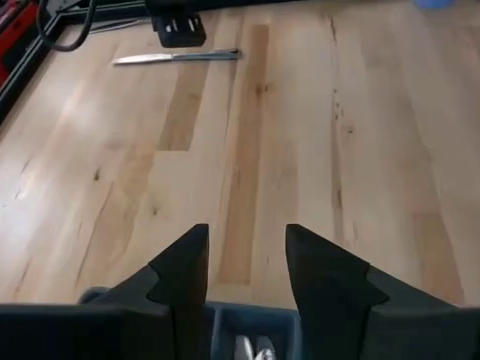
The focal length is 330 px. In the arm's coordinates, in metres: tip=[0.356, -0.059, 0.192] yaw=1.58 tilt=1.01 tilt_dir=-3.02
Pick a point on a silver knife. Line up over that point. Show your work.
Silver knife: pixel (231, 54)
Going straight down, the gripper lands at: (273, 343)
Gap right in the picture ≈ -0.022 m
Gap up in the picture ≈ 0.404 m
Picture right, in the arm's axes = (cos(yaw), sin(yaw)) = (cos(1.58), sin(1.58)) = (-0.009, 1.000)
Picture up, in the arm's axes = (-sin(yaw), cos(yaw)) = (-1.000, -0.009)
Move = gap right · picture right + gap up · picture up = -0.022 · (-0.009, 1.000) + 0.404 · (-1.000, -0.009) = (-0.404, -0.026) m
New position = tip + move = (0.356, -0.059) + (-0.404, -0.026) = (-0.048, -0.085) m
Distance to move = √((-0.404)² + (-0.026)²) = 0.405 m
Already lined up (within 0.02 m)? 0.405 ≥ 0.02, so no
